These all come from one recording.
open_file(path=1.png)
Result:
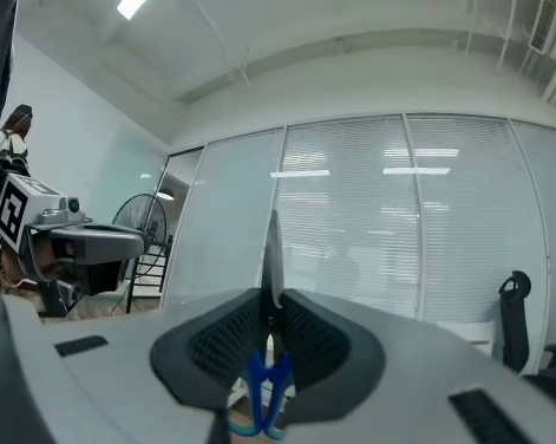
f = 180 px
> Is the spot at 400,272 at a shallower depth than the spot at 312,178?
Yes
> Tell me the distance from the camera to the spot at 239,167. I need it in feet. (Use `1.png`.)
About 5.3 ft
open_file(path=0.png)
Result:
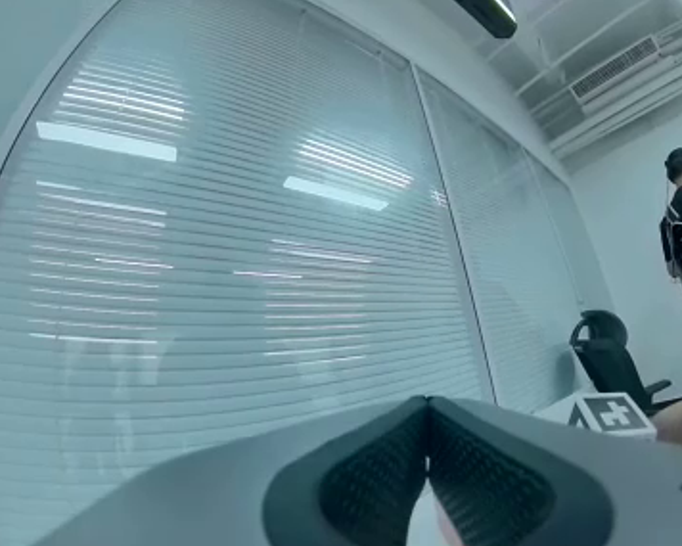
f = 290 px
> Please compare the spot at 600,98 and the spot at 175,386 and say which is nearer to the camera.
The spot at 175,386
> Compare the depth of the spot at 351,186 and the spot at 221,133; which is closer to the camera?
The spot at 221,133
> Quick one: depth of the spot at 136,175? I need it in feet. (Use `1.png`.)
About 6.2 ft
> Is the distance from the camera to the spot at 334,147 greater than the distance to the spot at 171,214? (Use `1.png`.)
No
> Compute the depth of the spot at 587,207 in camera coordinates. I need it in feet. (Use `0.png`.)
About 6.5 ft
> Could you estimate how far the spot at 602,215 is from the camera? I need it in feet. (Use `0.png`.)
About 6.1 ft
